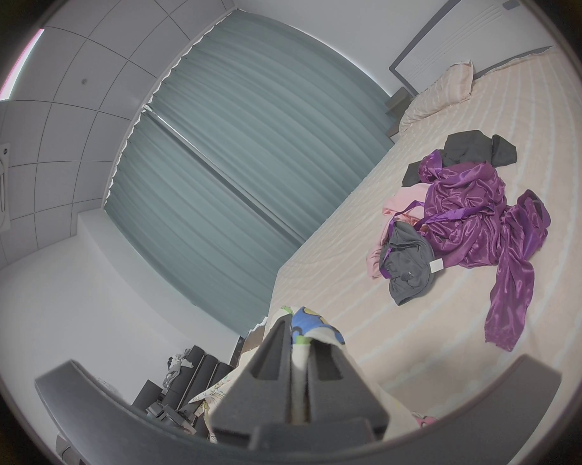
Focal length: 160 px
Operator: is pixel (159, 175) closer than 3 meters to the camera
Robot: yes
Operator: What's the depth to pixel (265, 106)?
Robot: 1.30 meters
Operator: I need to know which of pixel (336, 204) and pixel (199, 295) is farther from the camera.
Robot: pixel (199, 295)
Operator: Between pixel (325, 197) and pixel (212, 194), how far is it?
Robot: 1.12 meters
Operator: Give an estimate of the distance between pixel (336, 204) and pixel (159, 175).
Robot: 1.96 meters
